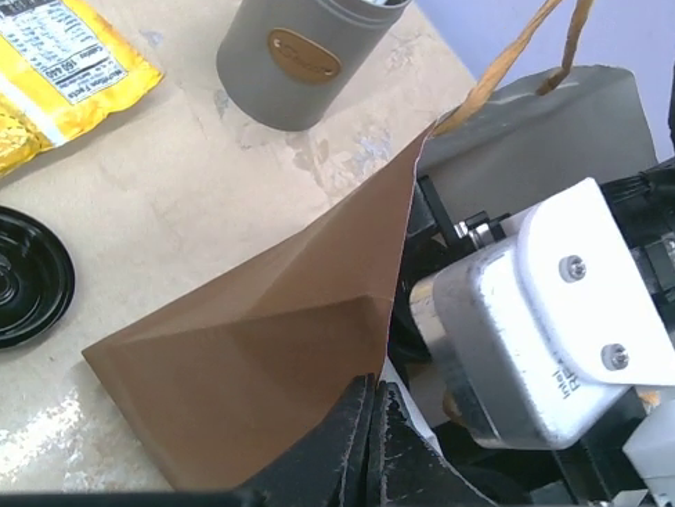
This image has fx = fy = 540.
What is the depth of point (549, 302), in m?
0.104
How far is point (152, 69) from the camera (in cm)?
39.9
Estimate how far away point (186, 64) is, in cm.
44.7
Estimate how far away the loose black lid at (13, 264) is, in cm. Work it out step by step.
Actual span ≈ 8.2 cm
Edge pixels: (13, 211), (13, 347)
Span in the image = 347 − 211 = 136 px
Depth = focal length × actual span / span in the image = 540 × 8.2 / 136 = 32.6 cm
